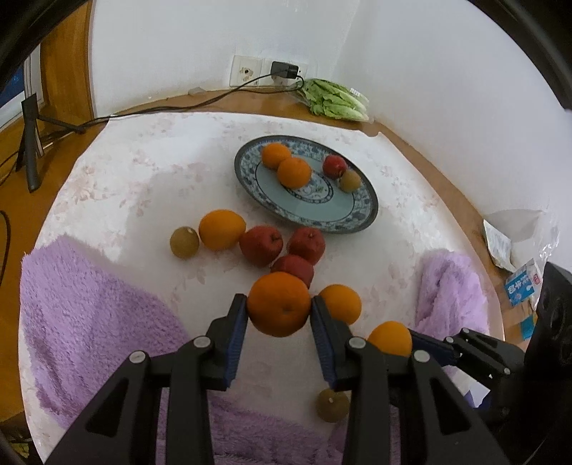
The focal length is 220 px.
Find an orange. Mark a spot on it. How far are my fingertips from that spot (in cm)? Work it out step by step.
Where the fingertips would meet: at (277, 301), depth ≈ 13.1 cm
Orange: at (279, 299), depth ≈ 10.5 cm
Forward = object depth − fingertip depth = 10.5 − 13.1 = -2.6 cm
Right of the fingertips ≈ 0.1 cm
Down from the fingertips ≈ -0.8 cm
Distance = √(forward² + right² + down²) = √((-2.6)² + 0.1² + (-0.8)²) = 2.7 cm
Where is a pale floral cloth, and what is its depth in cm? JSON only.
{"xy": [149, 176], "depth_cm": 20.5}
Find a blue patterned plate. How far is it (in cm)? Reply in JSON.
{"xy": [318, 205], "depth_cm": 23.2}
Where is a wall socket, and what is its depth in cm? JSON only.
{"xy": [247, 68], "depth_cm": 41.9}
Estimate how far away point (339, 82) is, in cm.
60.9
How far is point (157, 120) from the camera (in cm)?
28.8
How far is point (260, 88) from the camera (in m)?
0.492
